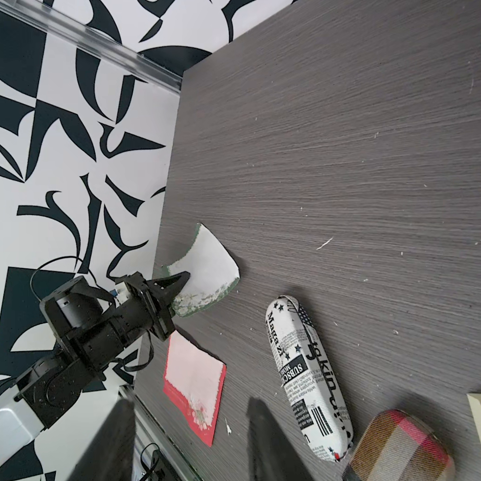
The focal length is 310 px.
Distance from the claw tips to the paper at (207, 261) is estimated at 44.0 cm.
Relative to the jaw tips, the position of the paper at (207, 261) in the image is higher.
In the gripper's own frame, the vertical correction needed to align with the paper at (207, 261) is 18.7 cm down.
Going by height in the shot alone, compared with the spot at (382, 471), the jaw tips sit higher.
